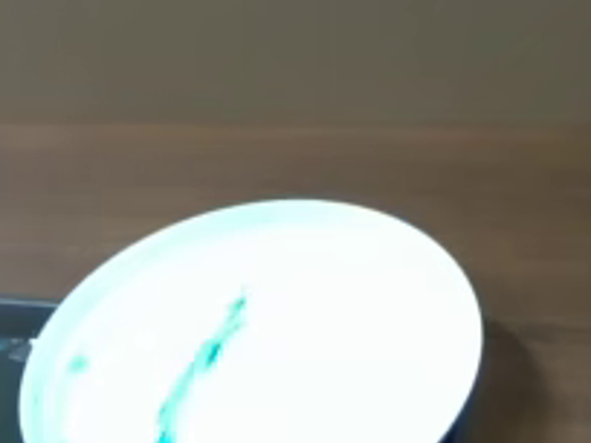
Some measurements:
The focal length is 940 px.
Operator: Which is closer: the spot at (244, 438), the spot at (572, 36)?
Robot: The spot at (244, 438).
Operator: Which is closer: the spot at (572, 123), the spot at (496, 380)?
Robot: The spot at (496, 380).
Operator: Estimate how far from the lens the spot at (65, 322) is. Give it in inches.
Robot: ~16.1 inches.
Operator: need distance the spot at (244, 438) to the spot at (65, 322)
Give it in inches.
Robot: ~3.8 inches.
